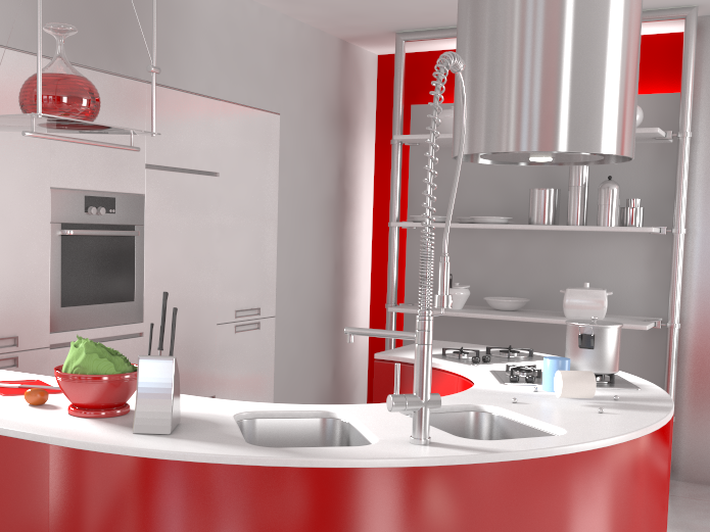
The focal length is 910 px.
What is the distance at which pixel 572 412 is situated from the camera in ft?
8.41

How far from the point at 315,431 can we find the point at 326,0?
3.09m

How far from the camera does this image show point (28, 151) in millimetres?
3527

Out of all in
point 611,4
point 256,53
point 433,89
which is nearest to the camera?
point 611,4

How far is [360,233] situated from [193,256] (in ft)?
6.32

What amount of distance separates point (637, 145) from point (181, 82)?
2.66 meters

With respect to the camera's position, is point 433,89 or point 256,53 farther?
point 433,89

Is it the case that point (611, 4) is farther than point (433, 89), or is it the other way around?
point (433, 89)

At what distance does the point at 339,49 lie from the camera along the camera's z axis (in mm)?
5869

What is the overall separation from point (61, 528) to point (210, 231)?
274 centimetres

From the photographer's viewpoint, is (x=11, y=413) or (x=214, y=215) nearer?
(x=11, y=413)

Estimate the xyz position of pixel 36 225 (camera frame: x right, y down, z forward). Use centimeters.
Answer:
(-127, -16, 358)

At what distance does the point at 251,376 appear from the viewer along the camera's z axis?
5074mm

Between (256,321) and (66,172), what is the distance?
65.8 inches

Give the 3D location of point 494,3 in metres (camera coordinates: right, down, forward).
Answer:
(0.47, -0.88, 3.12)

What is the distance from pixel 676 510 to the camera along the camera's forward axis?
4.64 metres

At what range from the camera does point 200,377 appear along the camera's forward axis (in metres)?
4.63

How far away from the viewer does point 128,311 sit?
13.4 feet

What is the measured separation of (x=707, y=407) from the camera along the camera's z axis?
5140 millimetres

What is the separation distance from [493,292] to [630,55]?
2.74 m

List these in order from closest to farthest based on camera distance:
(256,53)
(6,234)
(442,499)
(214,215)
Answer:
(442,499)
(6,234)
(214,215)
(256,53)

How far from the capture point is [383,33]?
569 centimetres

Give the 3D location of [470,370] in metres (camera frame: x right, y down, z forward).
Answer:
(0.42, 0.38, 3.29)
